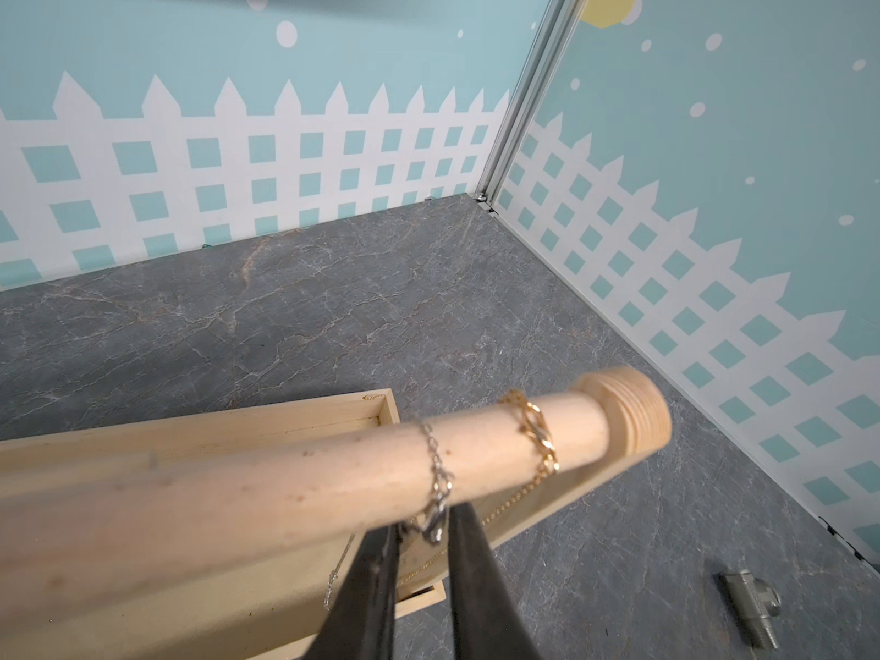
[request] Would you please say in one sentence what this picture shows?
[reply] The picture shows a gripper reaching toward a light wooden bar with a silver-coloured chain and a gold-coloured chain draped over it.
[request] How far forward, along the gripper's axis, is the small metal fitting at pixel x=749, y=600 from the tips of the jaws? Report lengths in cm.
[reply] 11.8 centimetres
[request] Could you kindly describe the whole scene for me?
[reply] A light wooden stand with a rounded bar and a shallow tray sits on a grey, marble-patterned surface, with two chains hanging over the bar and dark gripper jaws below it. A small metal piece lies on the surface at the lower right. The walls behind are pale blue-green with a white picket fence design and white dots.
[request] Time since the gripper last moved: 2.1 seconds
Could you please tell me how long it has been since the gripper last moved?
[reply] It has been 2.1 seconds since the gripper last moved.
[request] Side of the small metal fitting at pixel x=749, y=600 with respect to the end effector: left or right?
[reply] right
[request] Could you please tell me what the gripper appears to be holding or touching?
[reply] The dark gripper jaws appear to be at the lower end of a silver-coloured chain.
